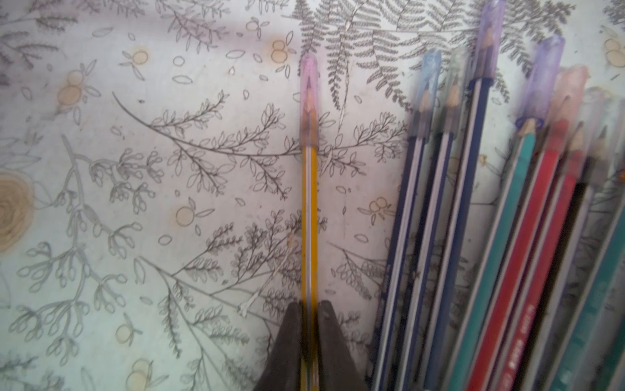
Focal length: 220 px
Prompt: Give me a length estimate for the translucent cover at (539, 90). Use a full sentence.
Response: The estimated length of the translucent cover at (539, 90) is 4.5 centimeters.

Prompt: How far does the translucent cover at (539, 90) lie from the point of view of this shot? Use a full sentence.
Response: The distance between the lens and the translucent cover at (539, 90) is 11.0 centimeters.

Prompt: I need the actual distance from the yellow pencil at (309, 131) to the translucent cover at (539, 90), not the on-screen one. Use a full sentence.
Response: The distance of the yellow pencil at (309, 131) from the translucent cover at (539, 90) is about 11.7 centimeters.

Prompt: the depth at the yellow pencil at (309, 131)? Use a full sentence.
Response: From where the picture was taken, the yellow pencil at (309, 131) is about 10.8 centimeters away.

